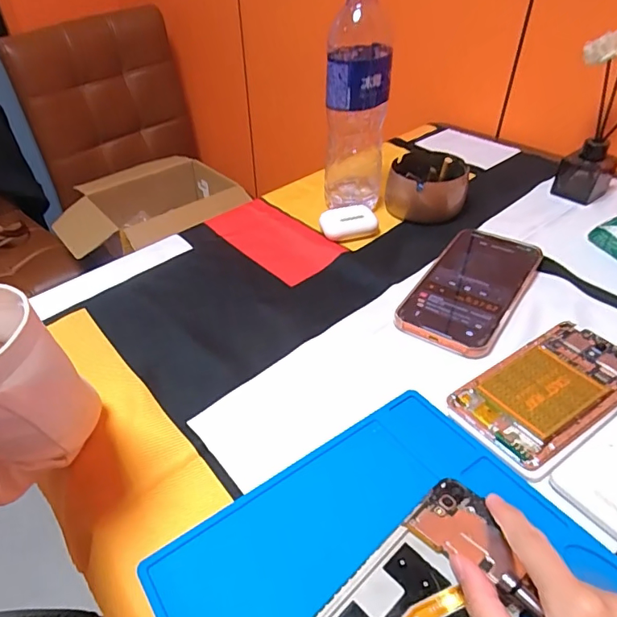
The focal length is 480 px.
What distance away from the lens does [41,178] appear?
121.2cm

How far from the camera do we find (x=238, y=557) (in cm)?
28.1

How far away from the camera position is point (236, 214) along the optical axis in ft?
1.913

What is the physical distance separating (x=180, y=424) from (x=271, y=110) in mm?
1496

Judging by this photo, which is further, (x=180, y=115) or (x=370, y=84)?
(x=180, y=115)

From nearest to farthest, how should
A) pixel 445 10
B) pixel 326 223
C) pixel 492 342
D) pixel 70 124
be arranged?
pixel 492 342, pixel 326 223, pixel 445 10, pixel 70 124

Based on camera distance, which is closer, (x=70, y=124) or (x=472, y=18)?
(x=472, y=18)

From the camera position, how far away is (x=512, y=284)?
452mm

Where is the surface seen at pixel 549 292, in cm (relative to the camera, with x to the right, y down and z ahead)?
(21.7, -1.3, 46.4)

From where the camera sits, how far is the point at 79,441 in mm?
301

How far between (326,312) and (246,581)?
23.7 centimetres

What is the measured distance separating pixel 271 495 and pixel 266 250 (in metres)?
0.291

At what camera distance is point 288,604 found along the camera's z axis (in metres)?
0.270

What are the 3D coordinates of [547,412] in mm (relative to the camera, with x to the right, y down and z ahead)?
(160, 72, 341)

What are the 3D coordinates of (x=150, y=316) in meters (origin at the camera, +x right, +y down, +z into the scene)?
(-0.155, 0.008, 0.447)

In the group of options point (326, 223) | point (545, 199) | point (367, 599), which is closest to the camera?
point (367, 599)

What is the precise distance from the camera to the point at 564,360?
1.240 feet

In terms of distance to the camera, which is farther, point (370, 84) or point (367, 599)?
point (370, 84)

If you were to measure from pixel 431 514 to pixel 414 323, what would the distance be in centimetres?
17.1

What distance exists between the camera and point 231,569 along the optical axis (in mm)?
277

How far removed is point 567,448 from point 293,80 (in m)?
1.474

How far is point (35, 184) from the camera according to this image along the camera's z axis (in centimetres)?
123.0

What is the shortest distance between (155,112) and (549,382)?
1.187m
